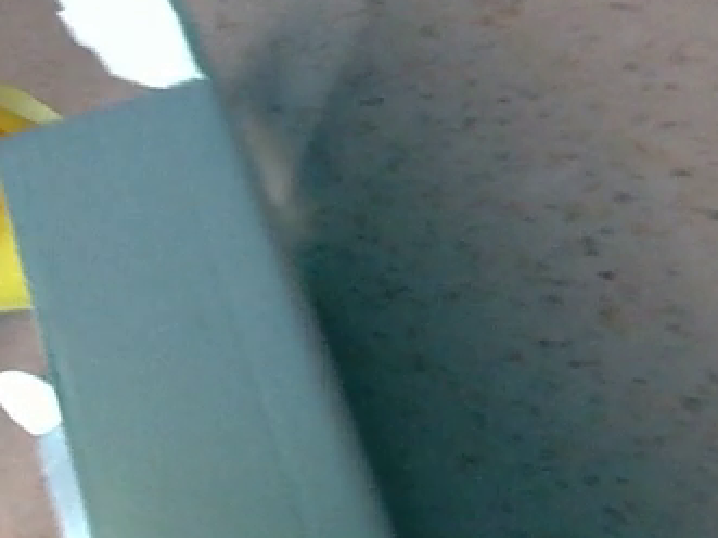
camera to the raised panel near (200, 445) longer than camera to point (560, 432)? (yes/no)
no
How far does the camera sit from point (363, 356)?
23.9 centimeters
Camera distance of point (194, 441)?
13.4 centimeters
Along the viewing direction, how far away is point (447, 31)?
21.9 centimeters
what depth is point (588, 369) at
19.5 centimeters
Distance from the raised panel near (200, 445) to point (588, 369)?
9.9 centimeters
